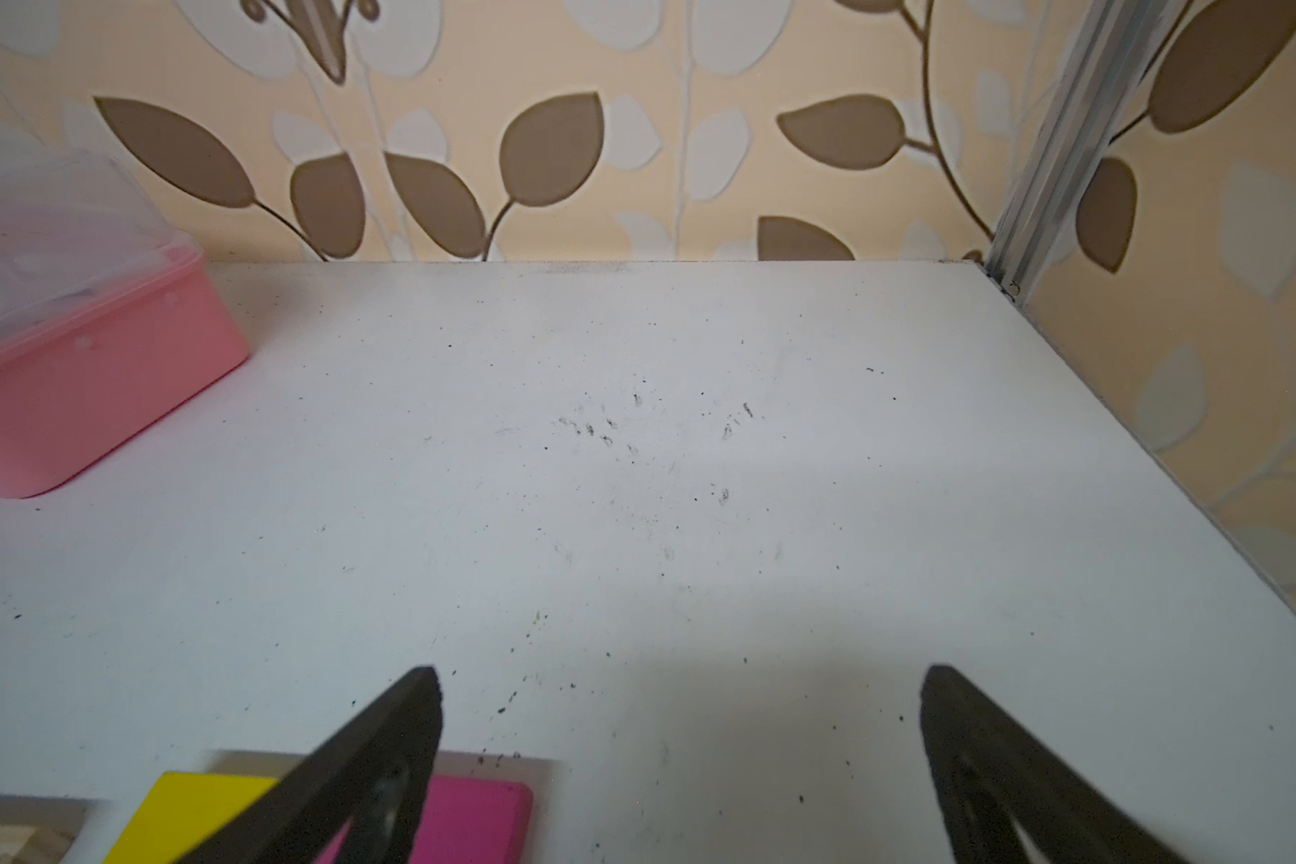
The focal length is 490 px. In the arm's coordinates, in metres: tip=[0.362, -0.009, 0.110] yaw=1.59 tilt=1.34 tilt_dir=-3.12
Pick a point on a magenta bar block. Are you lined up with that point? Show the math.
Magenta bar block: pixel (480, 819)
Where the gripper would land if lowered vertically: (679, 843)
Offset right in the image: about -0.064 m
Offset up in the image: about 0.002 m
Image right, in the arm's axes = (cos(yaw), sin(yaw)) = (cos(1.59), sin(1.59)) = (-0.019, 1.000)
Image up, in the arm's axes = (-sin(yaw), cos(yaw)) = (-1.000, -0.019)
Move = offset right * image right + offset up * image up = -0.064 * (-0.019, 1.000) + 0.002 * (-1.000, -0.019) = (-0.001, -0.064) m
Target = tip + move = (0.362, -0.009) + (-0.001, -0.064) = (0.361, -0.073) m
Length of the move = sqrt((-0.001)^2 + (-0.064)^2) = 0.064 m
Lined up (within 0.02 m)? 0.064 >= 0.02, so no
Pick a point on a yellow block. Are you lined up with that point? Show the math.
Yellow block: pixel (188, 812)
Where the gripper would land if lowered vertically: (679, 843)
Offset right in the image: about -0.158 m
Offset up in the image: about 0.004 m
Image right, in the arm's axes = (cos(yaw), sin(yaw)) = (cos(1.59), sin(1.59)) = (-0.019, 1.000)
Image up, in the arm's axes = (-sin(yaw), cos(yaw)) = (-1.000, -0.019)
Move = offset right * image right + offset up * image up = -0.158 * (-0.019, 1.000) + 0.004 * (-1.000, -0.019) = (-0.001, -0.158) m
Target = tip + move = (0.362, -0.009) + (-0.001, -0.158) = (0.361, -0.167) m
Length of the move = sqrt((-0.001)^2 + (-0.158)^2) = 0.158 m
Lined up (within 0.02 m)? 0.158 >= 0.02, so no
